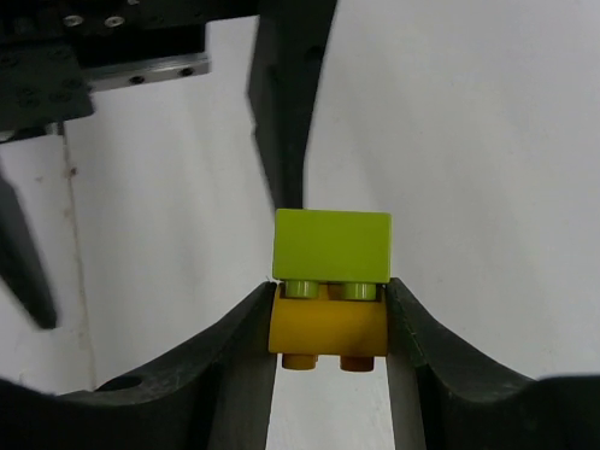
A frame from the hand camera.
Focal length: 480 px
Give the depth of the lime green brick @ (x=321, y=245) relative to the camera. [inches] Round it. -> 5 in
check: width of the lime green brick @ (x=321, y=245) < 2 in? Answer yes or no. -> yes
